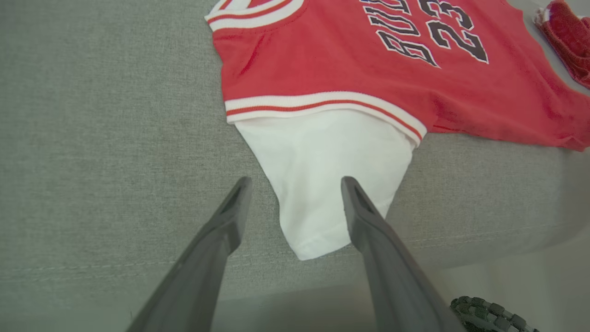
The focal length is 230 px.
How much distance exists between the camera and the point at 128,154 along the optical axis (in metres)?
0.132

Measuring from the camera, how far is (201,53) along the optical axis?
0.512 ft

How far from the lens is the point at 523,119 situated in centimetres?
22.2

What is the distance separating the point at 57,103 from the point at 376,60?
22.2 cm

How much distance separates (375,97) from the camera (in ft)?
0.524

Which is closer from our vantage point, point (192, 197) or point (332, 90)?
point (192, 197)

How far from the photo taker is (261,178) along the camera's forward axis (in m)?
0.148

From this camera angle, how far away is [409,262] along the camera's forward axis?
61mm

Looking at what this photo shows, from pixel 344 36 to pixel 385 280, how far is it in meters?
0.183

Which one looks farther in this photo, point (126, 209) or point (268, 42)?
point (268, 42)

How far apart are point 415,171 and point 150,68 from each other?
0.678 ft

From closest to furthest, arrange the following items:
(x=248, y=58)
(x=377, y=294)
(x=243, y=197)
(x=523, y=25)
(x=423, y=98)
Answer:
1. (x=377, y=294)
2. (x=243, y=197)
3. (x=248, y=58)
4. (x=423, y=98)
5. (x=523, y=25)

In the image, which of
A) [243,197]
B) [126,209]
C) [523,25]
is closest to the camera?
[243,197]

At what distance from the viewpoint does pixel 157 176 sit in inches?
5.29

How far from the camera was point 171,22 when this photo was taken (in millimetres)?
158

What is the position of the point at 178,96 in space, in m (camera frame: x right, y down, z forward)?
(-0.075, -0.042, 0.145)

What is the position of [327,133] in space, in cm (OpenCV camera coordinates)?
(2.2, -1.7, 14.9)

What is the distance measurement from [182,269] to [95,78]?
144mm

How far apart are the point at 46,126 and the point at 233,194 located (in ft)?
0.420

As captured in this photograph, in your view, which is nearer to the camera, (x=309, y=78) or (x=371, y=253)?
(x=371, y=253)

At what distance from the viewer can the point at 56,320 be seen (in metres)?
0.124

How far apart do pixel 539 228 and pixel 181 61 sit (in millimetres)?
364

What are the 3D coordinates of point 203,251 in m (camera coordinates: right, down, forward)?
(-0.028, 0.029, 0.069)
